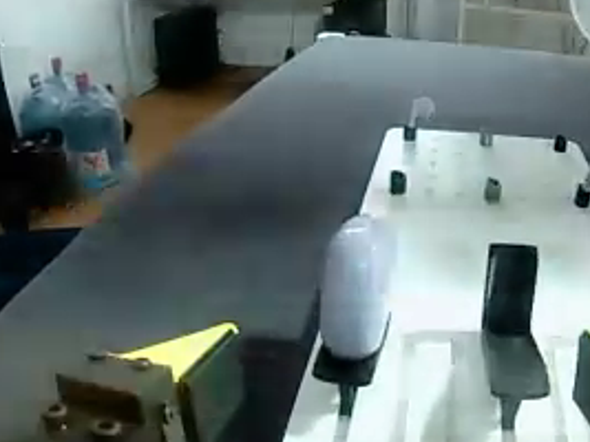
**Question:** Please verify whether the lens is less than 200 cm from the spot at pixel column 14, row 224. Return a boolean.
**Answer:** true

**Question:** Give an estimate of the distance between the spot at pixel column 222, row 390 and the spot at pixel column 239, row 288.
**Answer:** Taking depth into account, the spot at pixel column 222, row 390 and the spot at pixel column 239, row 288 are 0.125 m apart.

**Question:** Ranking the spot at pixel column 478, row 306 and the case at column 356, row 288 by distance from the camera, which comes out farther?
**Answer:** Ranking the spot at pixel column 478, row 306 and the case at column 356, row 288 by depth, the farther comes out as the spot at pixel column 478, row 306.

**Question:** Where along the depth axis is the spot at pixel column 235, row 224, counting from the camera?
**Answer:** The spot at pixel column 235, row 224 appears at a camera distance of 0.286 m.

